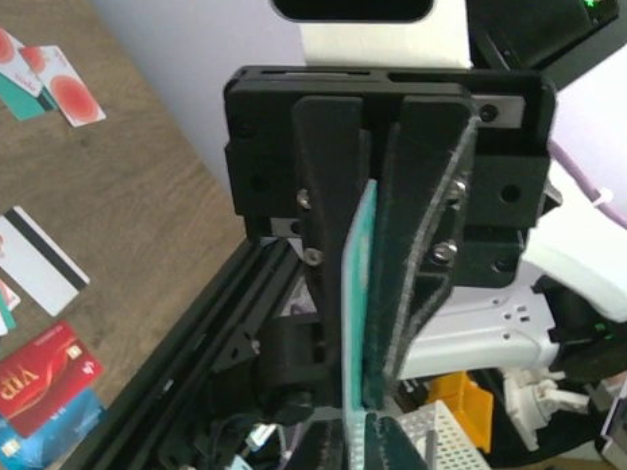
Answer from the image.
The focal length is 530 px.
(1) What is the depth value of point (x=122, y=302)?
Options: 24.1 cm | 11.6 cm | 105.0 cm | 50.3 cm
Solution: 50.3 cm
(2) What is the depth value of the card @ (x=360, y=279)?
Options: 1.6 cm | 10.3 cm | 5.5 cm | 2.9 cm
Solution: 10.3 cm
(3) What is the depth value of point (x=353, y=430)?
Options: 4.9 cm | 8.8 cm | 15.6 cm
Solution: 8.8 cm
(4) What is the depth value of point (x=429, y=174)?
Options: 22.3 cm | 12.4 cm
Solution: 12.4 cm
